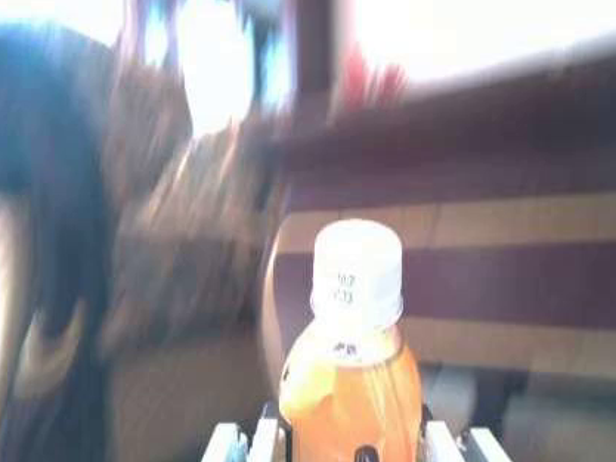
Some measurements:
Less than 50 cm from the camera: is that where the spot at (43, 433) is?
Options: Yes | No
No
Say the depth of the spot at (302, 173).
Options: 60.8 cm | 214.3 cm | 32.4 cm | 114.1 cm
60.8 cm
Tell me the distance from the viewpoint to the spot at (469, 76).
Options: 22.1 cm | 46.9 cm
46.9 cm
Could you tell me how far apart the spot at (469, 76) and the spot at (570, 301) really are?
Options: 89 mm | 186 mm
186 mm
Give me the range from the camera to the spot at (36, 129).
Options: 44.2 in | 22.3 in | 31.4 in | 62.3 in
31.4 in
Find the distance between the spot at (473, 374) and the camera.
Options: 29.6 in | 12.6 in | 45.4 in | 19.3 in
19.3 in
